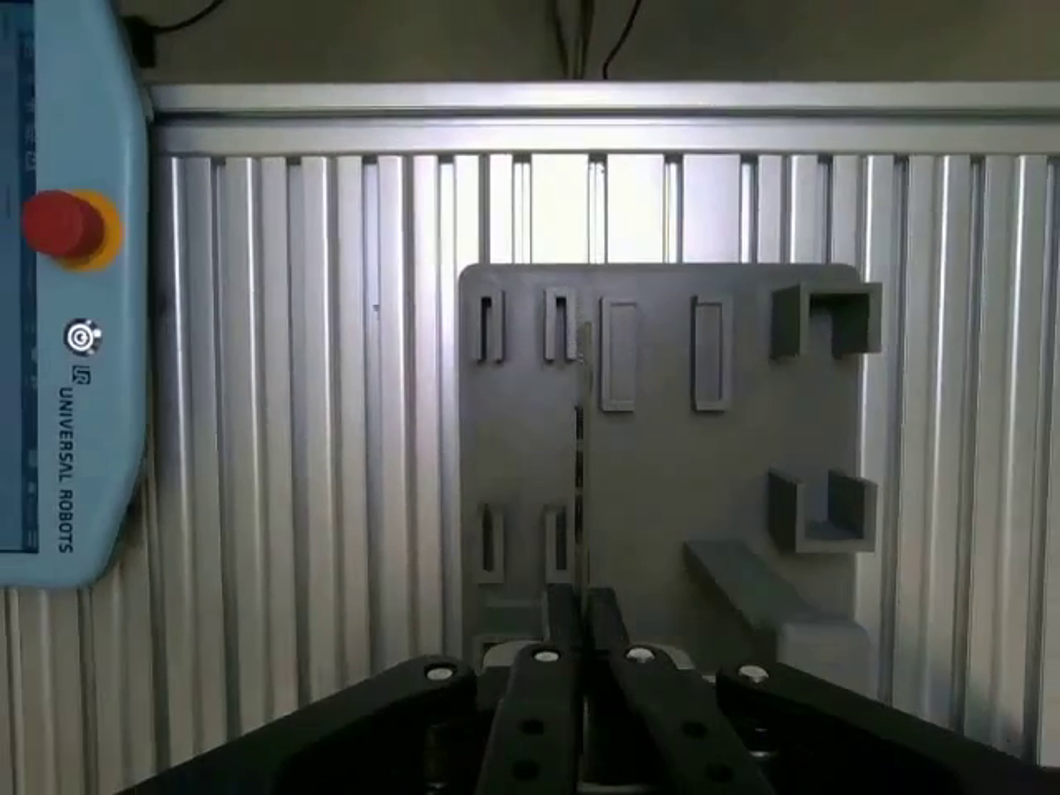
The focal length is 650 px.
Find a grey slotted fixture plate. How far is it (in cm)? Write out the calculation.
Pixel: (719, 421)
Endpoints: (462, 465), (855, 465)
Size in pixels = 855 - 462 = 393 px
Real size ≈ 20.5 cm
Distance = focal length * real size / size in pixels = 650 * 20.5 / 393 = 33.9 cm
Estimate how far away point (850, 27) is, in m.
1.128
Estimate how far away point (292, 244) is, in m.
0.346
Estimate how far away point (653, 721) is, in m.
0.087
